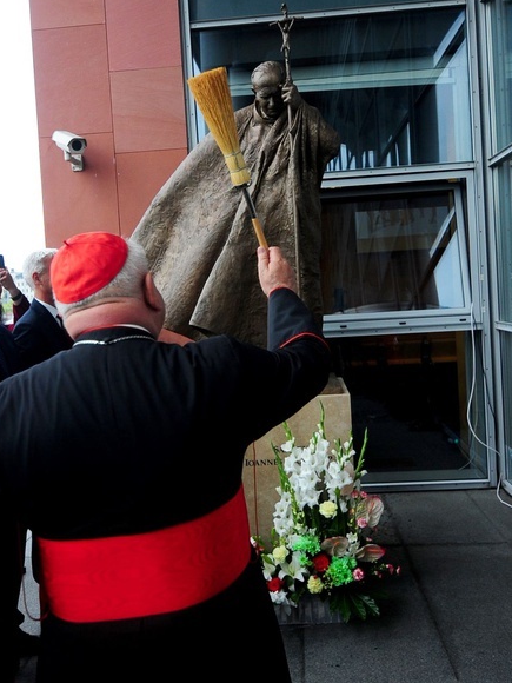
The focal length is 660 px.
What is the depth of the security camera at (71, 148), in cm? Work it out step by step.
Edge pixels: (56, 130), (82, 171)
Real size: about 36.3 cm
Size in the image = sqrt((82 - 56)^2 + (171 - 130)^2) = 49 px
Depth = focal length * real size / size in the image = 660 * 36.3 / 49 = 488.9 cm
